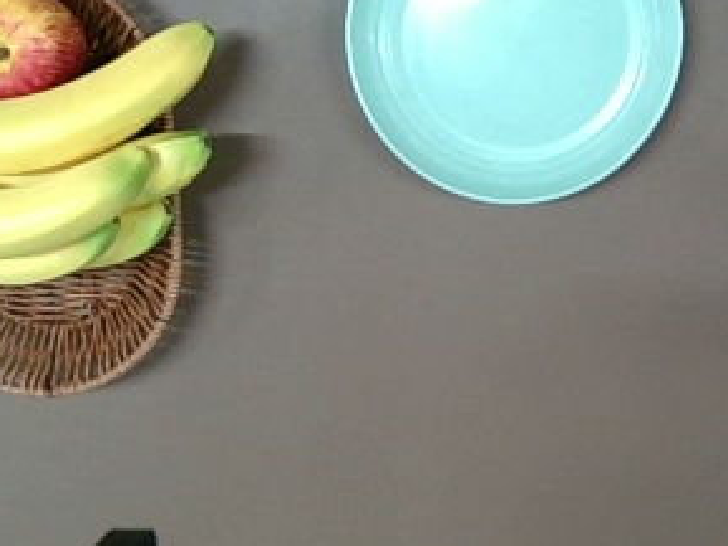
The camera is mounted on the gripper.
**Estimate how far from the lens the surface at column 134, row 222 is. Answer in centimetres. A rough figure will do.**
60 centimetres.

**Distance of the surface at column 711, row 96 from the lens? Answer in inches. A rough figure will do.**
22 inches.

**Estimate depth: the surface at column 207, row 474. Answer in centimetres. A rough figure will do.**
70 centimetres.

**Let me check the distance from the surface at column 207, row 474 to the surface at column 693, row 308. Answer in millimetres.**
347 millimetres.

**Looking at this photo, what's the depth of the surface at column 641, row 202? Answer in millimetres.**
590 millimetres.

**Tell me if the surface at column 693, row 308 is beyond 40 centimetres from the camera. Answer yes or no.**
Yes.

